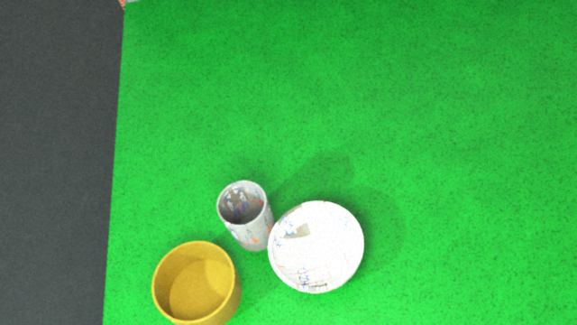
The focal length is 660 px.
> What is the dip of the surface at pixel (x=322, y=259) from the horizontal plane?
about 0 degrees
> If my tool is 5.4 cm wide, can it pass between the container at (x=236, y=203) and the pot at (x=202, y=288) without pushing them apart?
no
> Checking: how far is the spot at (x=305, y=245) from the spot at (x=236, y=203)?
about 13.4 cm
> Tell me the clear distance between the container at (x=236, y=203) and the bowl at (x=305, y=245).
about 0.7 cm
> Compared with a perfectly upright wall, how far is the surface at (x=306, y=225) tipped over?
about 47 degrees
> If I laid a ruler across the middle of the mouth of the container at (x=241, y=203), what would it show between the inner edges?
about 7.5 cm
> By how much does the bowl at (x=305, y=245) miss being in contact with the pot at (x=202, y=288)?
about 5.7 cm
